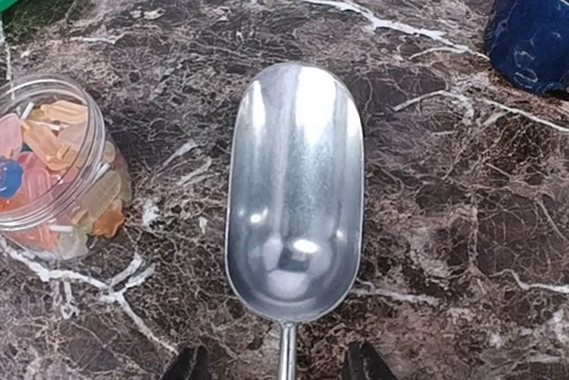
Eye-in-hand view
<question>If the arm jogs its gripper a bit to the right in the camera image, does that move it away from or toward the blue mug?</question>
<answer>Toward.</answer>
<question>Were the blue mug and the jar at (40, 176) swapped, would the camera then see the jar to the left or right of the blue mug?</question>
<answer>Right.</answer>
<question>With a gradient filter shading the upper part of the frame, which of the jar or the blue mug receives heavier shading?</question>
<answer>The blue mug.</answer>
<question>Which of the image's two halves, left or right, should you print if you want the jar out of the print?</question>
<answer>Right.</answer>
